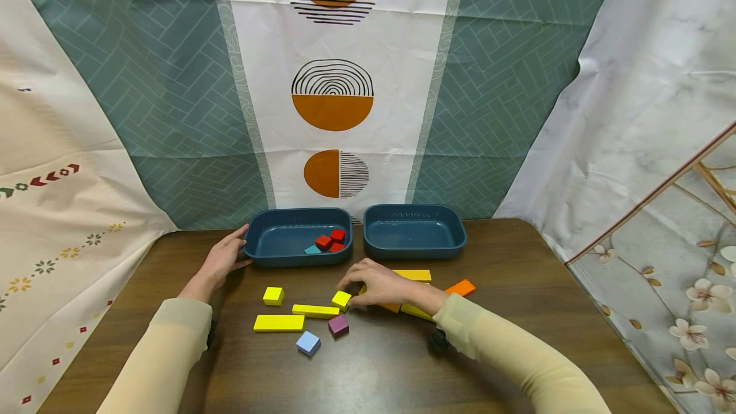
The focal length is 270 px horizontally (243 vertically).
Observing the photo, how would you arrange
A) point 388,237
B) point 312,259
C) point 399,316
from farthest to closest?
point 388,237 > point 312,259 > point 399,316

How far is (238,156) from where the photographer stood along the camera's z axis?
0.56m

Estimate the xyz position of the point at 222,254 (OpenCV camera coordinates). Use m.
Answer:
(-0.288, 0.101, 0.523)

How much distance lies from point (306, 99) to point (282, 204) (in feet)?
0.97

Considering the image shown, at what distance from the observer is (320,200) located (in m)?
0.69

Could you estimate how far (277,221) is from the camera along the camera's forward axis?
0.70m

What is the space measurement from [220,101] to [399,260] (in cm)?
51.6

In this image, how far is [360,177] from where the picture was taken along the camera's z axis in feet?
2.14

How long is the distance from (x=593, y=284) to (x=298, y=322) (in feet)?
2.06

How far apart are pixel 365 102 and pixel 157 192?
494 millimetres

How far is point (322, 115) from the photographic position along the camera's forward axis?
1.759ft

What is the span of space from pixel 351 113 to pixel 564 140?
496 mm

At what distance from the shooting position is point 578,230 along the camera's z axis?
63.1cm

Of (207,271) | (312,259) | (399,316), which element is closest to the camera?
(207,271)

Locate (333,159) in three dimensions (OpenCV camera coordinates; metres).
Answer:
(-0.087, -0.120, 0.612)

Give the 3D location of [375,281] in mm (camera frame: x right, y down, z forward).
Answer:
(8, 150, 499)

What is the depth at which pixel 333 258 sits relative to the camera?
628mm

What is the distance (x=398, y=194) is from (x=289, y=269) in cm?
33.2

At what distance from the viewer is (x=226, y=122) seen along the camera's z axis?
1.648ft

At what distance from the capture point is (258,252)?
64.1 centimetres

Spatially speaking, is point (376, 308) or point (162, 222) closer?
point (376, 308)

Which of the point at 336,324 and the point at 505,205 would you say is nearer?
the point at 336,324
